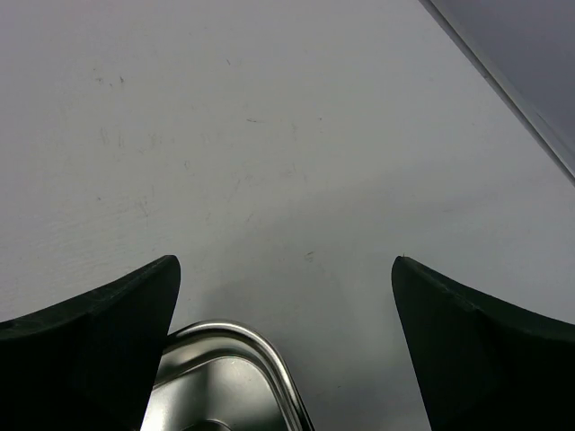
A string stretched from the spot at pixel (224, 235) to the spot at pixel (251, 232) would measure 1.6 centimeters.
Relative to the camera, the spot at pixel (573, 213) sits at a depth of 22.7 centimeters.
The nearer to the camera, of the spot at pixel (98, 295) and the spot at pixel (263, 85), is the spot at pixel (98, 295).
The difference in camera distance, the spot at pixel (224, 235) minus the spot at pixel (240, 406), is 4.5 centimeters.
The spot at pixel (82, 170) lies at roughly 22.9 centimeters from the camera.
